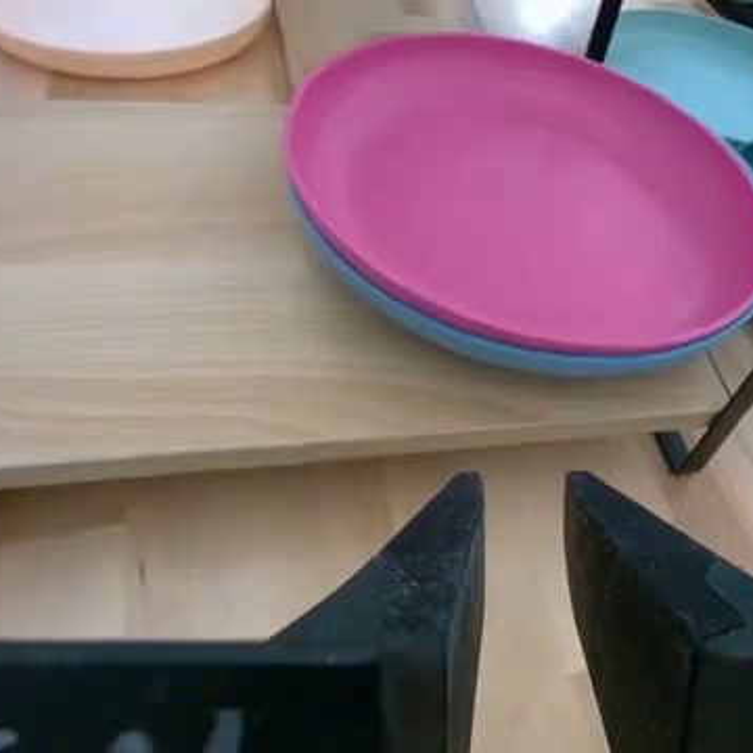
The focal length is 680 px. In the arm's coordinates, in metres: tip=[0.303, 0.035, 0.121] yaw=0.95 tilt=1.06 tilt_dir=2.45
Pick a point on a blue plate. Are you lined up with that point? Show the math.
Blue plate: pixel (427, 325)
Spot straight below the gripper: (463, 673)
Offset right in the image ≈ -0.016 m
Offset up in the image ≈ 0.095 m
Image right, in the arm's axes = (cos(yaw), sin(yaw)) = (cos(0.95), sin(0.95)) = (0.582, 0.813)
Image up, in the arm's axes = (-sin(yaw), cos(yaw)) = (-0.813, 0.582)
Move = offset right × image right + offset up × image up = -0.016 × (0.582, 0.813) + 0.095 × (-0.813, 0.582) = (-0.087, 0.042) m
New position = tip + move = (0.303, 0.035) + (-0.087, 0.042) = (0.216, 0.077) m
Distance to move = √((-0.087)² + 0.042²) = 0.097 m
Lined up (within 0.02 m)? 0.097 ≥ 0.02, so no
